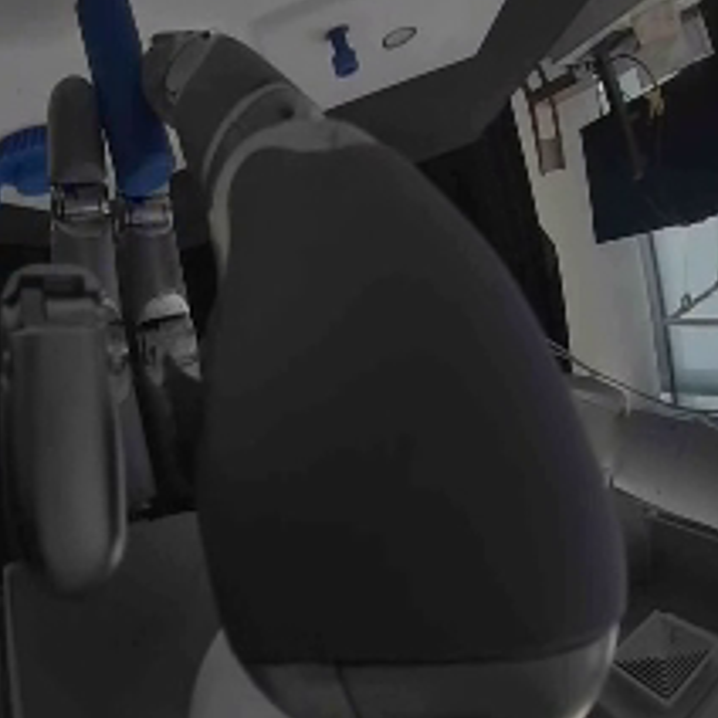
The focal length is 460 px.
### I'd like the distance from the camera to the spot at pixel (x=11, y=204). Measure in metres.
About 0.271 metres.

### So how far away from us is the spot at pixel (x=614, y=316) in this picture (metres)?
Maybe 3.182 metres.

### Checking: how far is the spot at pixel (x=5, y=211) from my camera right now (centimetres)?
Around 27.8 centimetres.

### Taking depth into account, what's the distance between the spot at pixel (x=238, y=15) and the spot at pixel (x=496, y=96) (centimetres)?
41.7 centimetres or so.

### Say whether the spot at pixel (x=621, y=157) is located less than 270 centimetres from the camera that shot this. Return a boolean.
true

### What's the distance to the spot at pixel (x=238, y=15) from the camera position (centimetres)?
Close to 17.2 centimetres.

